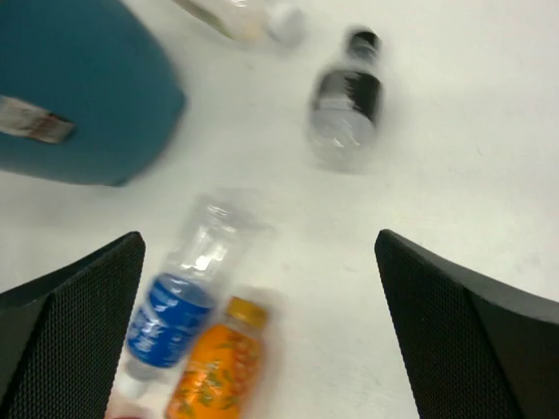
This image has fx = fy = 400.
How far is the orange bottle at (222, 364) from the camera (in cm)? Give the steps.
Real size ≈ 6.1 cm
Endpoints: (191, 351), (256, 380)
Apparent size = √((256 - 191)² + (380 - 351)²) = 71 px
Distance from the camera = focal length · real size / apparent size = 400 · 6.1 / 71 = 34.4 cm
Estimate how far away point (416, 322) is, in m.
0.110
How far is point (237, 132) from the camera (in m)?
0.444
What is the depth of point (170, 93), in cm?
43.0
